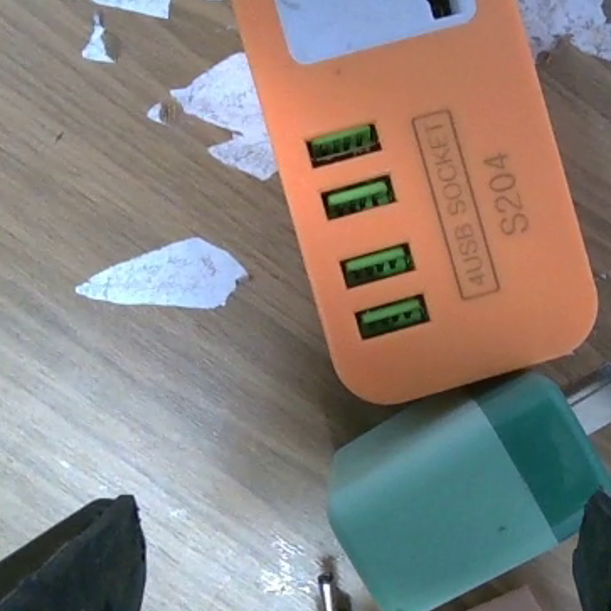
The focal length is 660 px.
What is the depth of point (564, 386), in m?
0.15
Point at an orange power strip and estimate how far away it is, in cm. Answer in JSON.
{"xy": [414, 142], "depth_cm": 11.5}
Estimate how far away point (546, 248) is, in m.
0.12
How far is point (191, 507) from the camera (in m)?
0.15
